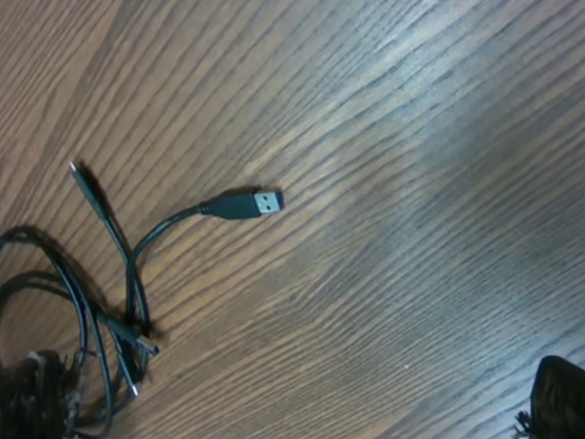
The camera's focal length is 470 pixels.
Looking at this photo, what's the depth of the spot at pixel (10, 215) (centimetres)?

33.5 centimeters

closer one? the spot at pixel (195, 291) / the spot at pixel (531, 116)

the spot at pixel (531, 116)

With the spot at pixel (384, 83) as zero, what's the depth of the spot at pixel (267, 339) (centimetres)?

5.9 centimeters

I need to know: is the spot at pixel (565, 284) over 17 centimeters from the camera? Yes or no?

yes

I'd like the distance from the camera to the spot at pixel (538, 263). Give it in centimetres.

22.0 centimeters

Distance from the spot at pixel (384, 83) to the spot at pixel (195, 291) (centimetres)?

16.8 centimeters

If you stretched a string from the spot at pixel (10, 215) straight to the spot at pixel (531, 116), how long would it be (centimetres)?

33.7 centimeters

